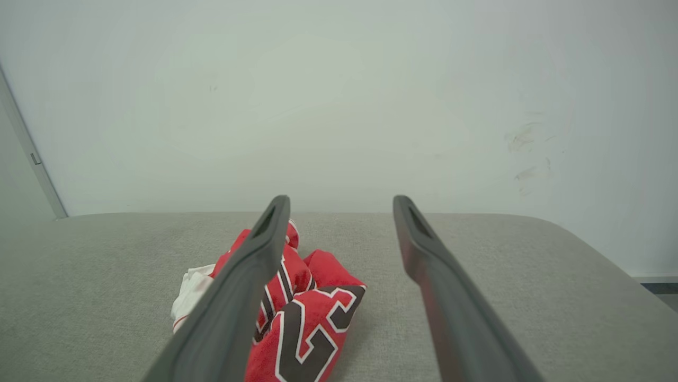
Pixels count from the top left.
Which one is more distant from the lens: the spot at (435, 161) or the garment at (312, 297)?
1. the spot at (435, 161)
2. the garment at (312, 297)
1
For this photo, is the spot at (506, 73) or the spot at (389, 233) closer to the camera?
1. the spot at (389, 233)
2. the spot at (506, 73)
1
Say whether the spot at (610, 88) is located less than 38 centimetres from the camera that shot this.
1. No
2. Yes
1
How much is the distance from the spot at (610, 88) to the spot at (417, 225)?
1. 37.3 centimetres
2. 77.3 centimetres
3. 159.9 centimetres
2
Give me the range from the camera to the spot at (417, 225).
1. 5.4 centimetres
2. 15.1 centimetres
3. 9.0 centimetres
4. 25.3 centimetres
3
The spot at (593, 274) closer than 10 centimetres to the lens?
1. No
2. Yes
1
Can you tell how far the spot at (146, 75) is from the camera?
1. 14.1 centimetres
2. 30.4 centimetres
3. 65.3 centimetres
3
